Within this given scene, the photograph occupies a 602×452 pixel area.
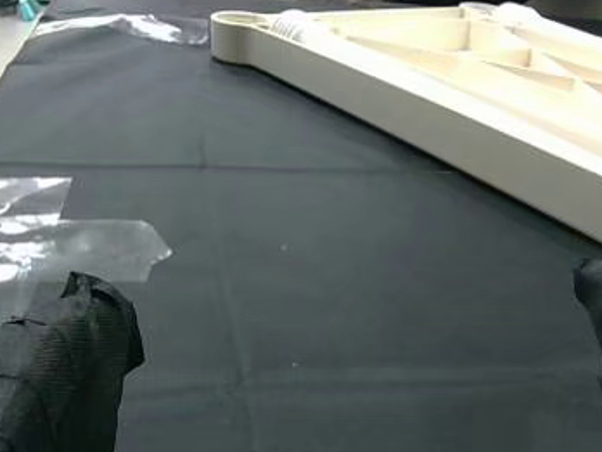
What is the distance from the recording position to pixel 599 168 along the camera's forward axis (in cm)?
37.6

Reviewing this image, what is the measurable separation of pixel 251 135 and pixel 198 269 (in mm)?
178

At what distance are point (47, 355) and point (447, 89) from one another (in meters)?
0.435

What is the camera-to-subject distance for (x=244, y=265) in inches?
12.73

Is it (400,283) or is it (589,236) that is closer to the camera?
(400,283)

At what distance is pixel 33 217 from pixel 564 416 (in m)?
0.256

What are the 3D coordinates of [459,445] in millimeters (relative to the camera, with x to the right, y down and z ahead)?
(52, 71, 227)

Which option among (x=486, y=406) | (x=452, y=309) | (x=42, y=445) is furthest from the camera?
(x=452, y=309)

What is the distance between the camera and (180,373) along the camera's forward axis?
0.251 metres

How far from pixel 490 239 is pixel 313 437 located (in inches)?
7.21

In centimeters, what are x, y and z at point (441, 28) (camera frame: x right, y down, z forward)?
(15.0, -20.6, 73.2)

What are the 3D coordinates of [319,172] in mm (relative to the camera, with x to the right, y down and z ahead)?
(13, -33, 432)

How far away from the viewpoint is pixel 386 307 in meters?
0.302

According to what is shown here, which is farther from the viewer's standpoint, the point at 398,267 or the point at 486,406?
the point at 398,267

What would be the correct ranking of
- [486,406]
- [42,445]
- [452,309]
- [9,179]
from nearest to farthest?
[42,445]
[486,406]
[452,309]
[9,179]

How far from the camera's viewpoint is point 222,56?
641mm

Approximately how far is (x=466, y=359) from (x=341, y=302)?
0.059m

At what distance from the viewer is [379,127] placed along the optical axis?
0.509 m

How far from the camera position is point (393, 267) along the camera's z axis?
1.100 feet

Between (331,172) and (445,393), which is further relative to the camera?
(331,172)

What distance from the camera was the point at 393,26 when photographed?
0.697 m

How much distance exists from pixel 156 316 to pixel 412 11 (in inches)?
21.41

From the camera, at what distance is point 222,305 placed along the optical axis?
29.2 centimetres
